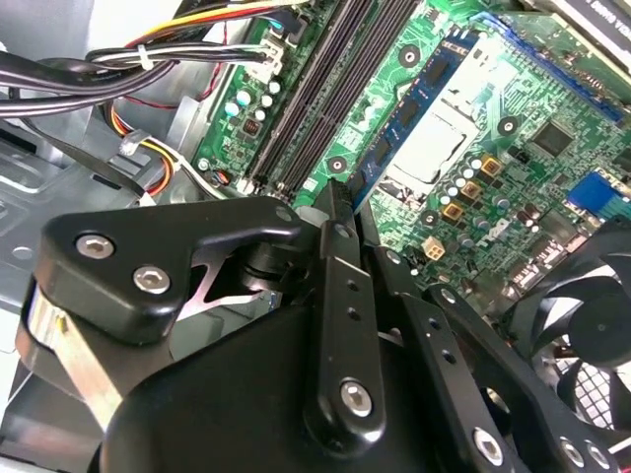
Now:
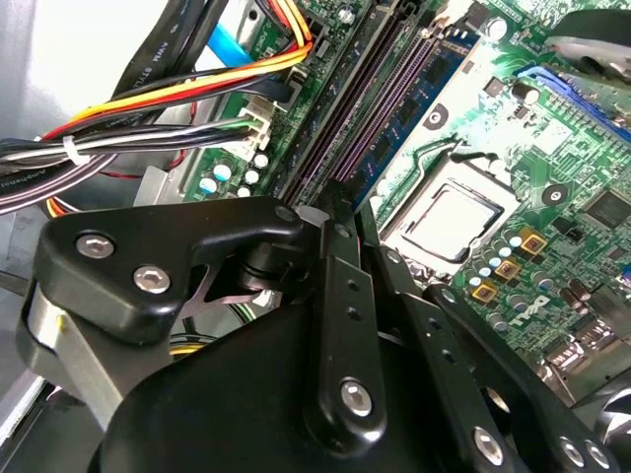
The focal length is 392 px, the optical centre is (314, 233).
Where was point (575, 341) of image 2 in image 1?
[532, 263]
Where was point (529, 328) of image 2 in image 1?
[494, 250]
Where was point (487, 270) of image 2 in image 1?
[454, 190]
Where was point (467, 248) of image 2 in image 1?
[438, 171]
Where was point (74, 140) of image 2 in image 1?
[146, 47]
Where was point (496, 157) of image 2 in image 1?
[458, 91]
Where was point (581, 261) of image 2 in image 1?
[532, 187]
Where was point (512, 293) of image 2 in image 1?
[477, 215]
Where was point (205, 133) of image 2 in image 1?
[235, 52]
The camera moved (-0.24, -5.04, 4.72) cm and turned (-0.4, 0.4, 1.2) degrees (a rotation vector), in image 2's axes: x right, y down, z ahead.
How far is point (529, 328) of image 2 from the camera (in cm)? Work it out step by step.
In image 1: (494, 250)
Lens distortion: small
Without the rotation = (494, 250) rotated by (0.4, -0.4, -1.2) degrees = (491, 243)
Parallax in y = 243 - 328 = -85 px
Pixels from centre = 243 - 233 = 10 px
Depth = (focal length * move down - pixels from centre * move ahead) / parallax = (392 * (-5.04) - 10 * 4.72) / (-85) = (-1975.68 - 47.2) / (-85) = -2022.88 / (-85) = 23.8 cm
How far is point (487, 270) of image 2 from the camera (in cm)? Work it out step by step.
In image 1: (454, 190)
Lens distortion: small
Without the rotation = (454, 190) rotated by (0.4, -0.4, -1.2) degrees = (450, 184)
Parallax in y = 184 - 270 = -86 px
Pixels from centre = 184 - 233 = -49 px
Depth = (focal length * move down - pixels from centre * move ahead) / parallax = (392 * (-5.04) - (-49) * 4.72) / (-86) = (-1975.68 - (-231.28)) / (-86) = -1744.4 / (-86) = 20.3 cm
